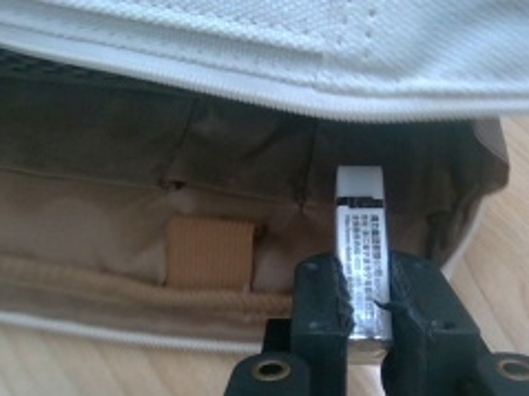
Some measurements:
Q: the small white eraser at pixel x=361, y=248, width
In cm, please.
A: 1 cm
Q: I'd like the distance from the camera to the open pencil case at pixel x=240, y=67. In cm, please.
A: 9 cm
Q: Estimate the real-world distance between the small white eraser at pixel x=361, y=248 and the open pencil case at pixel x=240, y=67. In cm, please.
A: 4 cm
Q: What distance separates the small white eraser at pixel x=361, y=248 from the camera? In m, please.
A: 0.10 m
